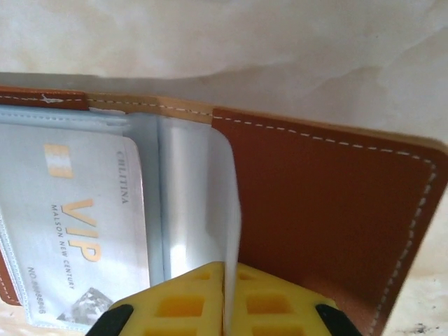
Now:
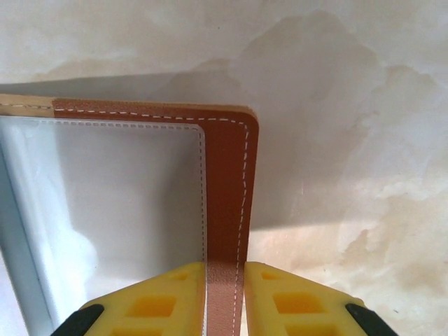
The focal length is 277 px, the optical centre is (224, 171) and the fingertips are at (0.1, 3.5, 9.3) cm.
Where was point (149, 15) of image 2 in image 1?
[313, 25]
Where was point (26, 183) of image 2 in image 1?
[175, 179]
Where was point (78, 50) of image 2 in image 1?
[241, 56]
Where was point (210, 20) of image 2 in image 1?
[370, 29]
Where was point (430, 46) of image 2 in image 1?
out of view
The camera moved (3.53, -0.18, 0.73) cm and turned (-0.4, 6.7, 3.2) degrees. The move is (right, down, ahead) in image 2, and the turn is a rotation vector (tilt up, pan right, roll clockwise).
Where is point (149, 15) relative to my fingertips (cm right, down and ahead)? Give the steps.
In image 1: (313, 25)
Lens distortion: small
Without the rotation = (313, 25) rotated by (0.4, -6.7, -3.2) degrees = (271, 23)
Parallax in x = 271 - 149 = 122 px
Pixels from centre = 271 - 224 = 47 px
Depth = (focal length × move right - pixels from centre × move ahead) / parallax = (277 × 3.53 - 47 × 0.73) / 122 = (977.81 - 34.31) / 122 = 943.5 / 122 = 7.7 cm
Right of the camera = (x - centre x) × depth / focal length = (149 - 224) × 7.7 / 277 = -2.1 cm
Down from the camera = (y - centre y) × depth / focal length = (15 - 171) × 7.7 / 277 = -4.3 cm
Offset = (right, down, depth) - fingertips = (-2.1, -4.3, 7.7) - (0.1, 3.5, 9.3) = (-2.2, -7.8, -1.6) cm
Is that point where the fingertips would close? no
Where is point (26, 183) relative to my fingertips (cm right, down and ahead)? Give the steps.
In image 1: (175, 179)
Lens distortion: small
Without the rotation = (175, 179) rotated by (0.4, -6.7, -3.2) degrees = (141, 181)
Parallax in x = 141 - 26 = 115 px
Pixels from centre = 141 - 224 = -83 px
Depth = (focal length × move right - pixels from centre × move ahead) / parallax = (277 × 3.53 - (-83) × 0.73) / 115 = (977.81 - (-60.59)) / 115 = 1038.4 / 115 = 9.0 cm
Right of the camera = (x - centre x) × depth / focal length = (26 - 224) × 9.0 / 277 = -6.4 cm
Down from the camera = (y - centre y) × depth / focal length = (183 - 171) × 9.0 / 277 = 0.4 cm
Offset = (right, down, depth) - fingertips = (-6.4, 0.4, 9.0) - (0.1, 3.5, 9.3) = (-6.5, -3.1, -0.3) cm
Is that point where the fingertips would close? no
